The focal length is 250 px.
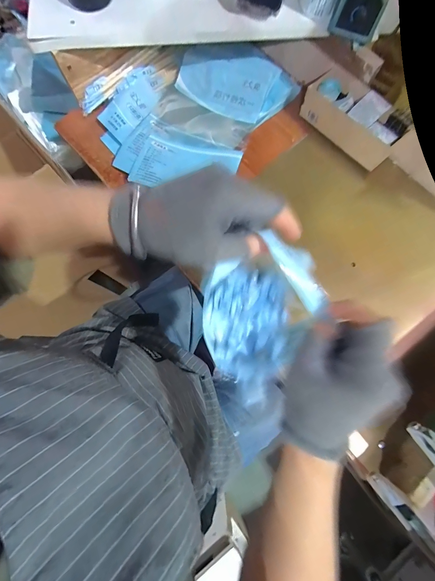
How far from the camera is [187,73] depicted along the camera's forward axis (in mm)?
547

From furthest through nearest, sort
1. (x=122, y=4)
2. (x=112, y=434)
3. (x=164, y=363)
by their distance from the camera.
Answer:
1. (x=122, y=4)
2. (x=164, y=363)
3. (x=112, y=434)

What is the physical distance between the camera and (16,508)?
0.457ft

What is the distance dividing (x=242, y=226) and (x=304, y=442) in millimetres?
174

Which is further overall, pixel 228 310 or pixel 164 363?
pixel 164 363

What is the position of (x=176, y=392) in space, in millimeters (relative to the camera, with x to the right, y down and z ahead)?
(-62, 155, 390)

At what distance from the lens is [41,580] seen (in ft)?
0.467

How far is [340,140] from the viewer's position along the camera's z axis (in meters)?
0.529

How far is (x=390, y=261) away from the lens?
0.588 meters

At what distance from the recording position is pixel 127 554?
168 mm

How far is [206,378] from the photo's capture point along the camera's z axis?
44.5cm

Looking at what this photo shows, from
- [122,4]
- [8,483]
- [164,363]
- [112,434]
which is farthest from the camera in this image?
[122,4]

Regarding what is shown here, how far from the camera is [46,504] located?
0.151 m

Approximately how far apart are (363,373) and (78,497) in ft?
0.687

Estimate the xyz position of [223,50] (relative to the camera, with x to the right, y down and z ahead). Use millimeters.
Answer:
(12, -484, 514)

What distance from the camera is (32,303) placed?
26.77 inches

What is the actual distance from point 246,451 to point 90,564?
341 mm

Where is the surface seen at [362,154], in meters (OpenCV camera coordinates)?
(0.293, -0.275, 0.515)

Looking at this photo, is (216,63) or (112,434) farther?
(216,63)

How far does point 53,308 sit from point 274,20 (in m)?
0.822

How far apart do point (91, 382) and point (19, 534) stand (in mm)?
100

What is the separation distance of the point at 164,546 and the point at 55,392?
0.134 meters
